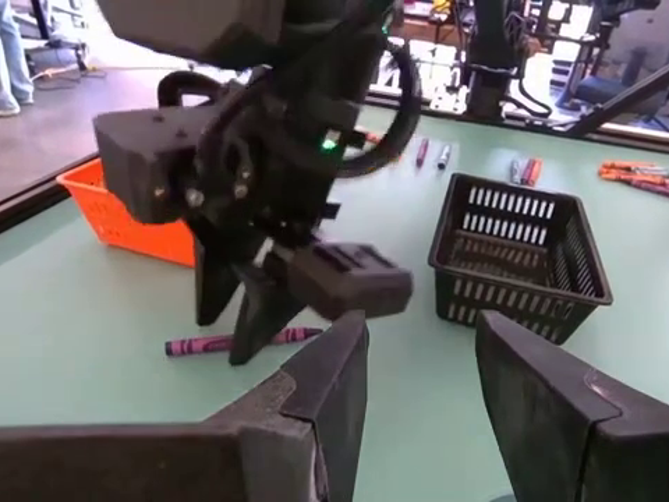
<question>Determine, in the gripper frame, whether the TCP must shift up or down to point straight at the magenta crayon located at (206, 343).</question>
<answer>down</answer>
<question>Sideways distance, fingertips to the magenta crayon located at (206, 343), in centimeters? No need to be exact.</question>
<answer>13 left</answer>
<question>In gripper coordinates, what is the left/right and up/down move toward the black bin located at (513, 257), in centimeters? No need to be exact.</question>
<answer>11 right / 9 down</answer>
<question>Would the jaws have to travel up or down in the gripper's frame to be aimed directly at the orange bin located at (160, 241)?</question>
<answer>down</answer>
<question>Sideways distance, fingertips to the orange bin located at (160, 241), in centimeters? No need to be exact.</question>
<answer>19 left</answer>
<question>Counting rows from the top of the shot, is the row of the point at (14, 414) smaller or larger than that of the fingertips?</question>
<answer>Larger.</answer>
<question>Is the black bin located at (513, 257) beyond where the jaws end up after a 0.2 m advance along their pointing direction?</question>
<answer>Yes.</answer>
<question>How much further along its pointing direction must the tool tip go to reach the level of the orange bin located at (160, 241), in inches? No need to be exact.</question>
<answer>10</answer>
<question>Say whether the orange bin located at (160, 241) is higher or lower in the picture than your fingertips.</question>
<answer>Higher.</answer>
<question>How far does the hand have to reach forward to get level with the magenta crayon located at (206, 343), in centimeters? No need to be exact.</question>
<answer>17</answer>
